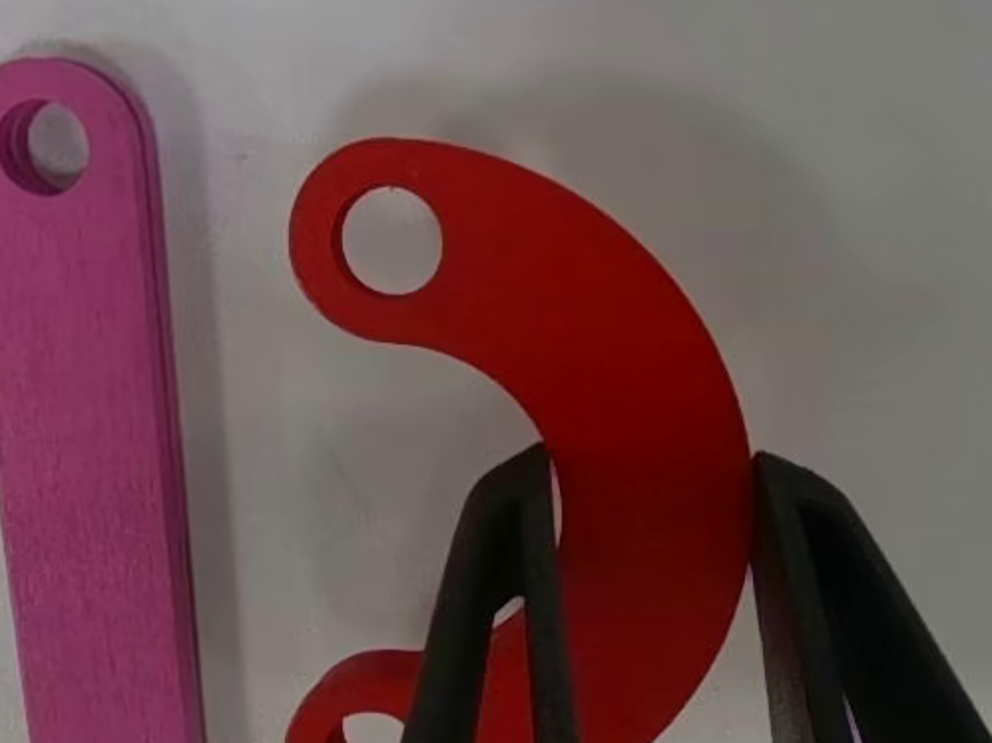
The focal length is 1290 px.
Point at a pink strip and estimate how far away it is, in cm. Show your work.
Position in the image: (90, 600)
Endpoints: (14, 618), (193, 601)
Size in the image = sqrt((193 - 14)^2 + (618 - 601)^2) = 180 px
True size ≈ 2.0 cm
Depth = focal length * true size / size in the image = 1290 * 2.0 / 180 = 14.3 cm
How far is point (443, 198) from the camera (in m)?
0.121
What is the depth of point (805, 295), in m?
0.137
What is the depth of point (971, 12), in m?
0.130
